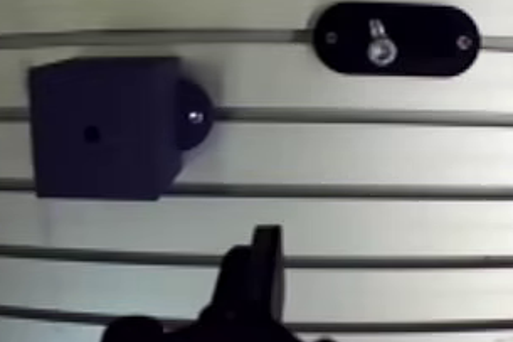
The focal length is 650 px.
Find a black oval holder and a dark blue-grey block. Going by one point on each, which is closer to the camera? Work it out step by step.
Black oval holder: pixel (434, 41), depth ≈ 38.9 cm
Dark blue-grey block: pixel (105, 128), depth ≈ 33.9 cm
Depths: 33.9 < 38.9
Answer: dark blue-grey block
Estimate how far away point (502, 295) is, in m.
0.446
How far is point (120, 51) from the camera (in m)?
0.399
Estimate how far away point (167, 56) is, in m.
0.393
